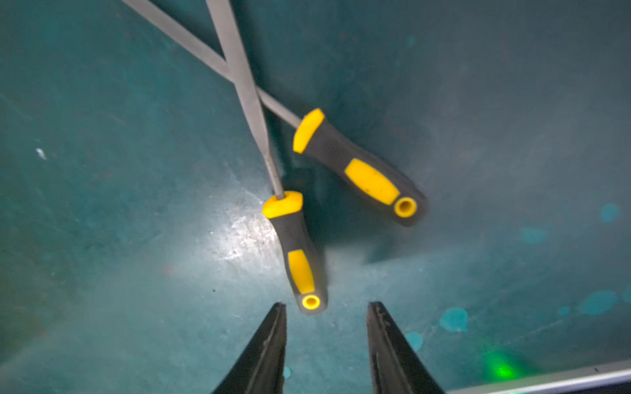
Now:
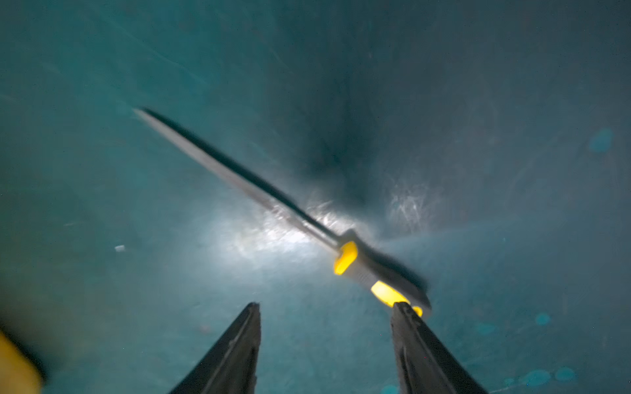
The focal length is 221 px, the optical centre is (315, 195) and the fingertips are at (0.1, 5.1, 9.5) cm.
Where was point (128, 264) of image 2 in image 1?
[54, 176]
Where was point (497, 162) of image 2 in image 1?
out of view
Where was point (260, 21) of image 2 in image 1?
out of view
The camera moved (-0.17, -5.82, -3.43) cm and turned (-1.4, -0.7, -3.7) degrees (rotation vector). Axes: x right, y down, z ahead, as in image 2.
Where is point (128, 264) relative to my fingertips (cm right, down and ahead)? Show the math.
Same point in image 1: (54, 176)
Lens distortion: small
With the camera's turn undone = (54, 176) rotated by (1.4, 0.7, 3.7) degrees = (61, 154)
Parallax in y = 154 - 264 = -110 px
Pixels from centre = 154 - 195 = -41 px
Depth = (focal length × move down - pixels from centre × move ahead) / parallax = (221 × (-5.82) - (-41) × (-3.43)) / (-110) = (-1286.22 - 140.63) / (-110) = -1426.85 / (-110) = 13.0 cm
Right of the camera ≈ -11.0 cm
Down from the camera ≈ 3.8 cm
Offset = (right, down, depth) - fingertips = (-11.0, 3.8, 13.0) - (0.1, 5.1, 9.5) = (-11.1, -1.3, 3.5) cm
If I closed now, would that point be between the fingertips? no
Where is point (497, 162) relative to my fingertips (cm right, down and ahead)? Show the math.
Same point in image 1: out of view, so can't triangulate
Estimated depth ≈ 10.7 cm
Right of the camera = (x - centre x) × depth / focal length = (497 - 315) × 10.7 / 221 = 8.8 cm
Down from the camera = (y - centre y) × depth / focal length = (162 - 195) × 10.7 / 221 = -1.6 cm
Offset = (right, down, depth) - fingertips = (8.8, -1.6, 10.7) - (0.1, 5.1, 9.5) = (8.7, -6.7, 1.2) cm
If I closed now, would that point be between the fingertips? no
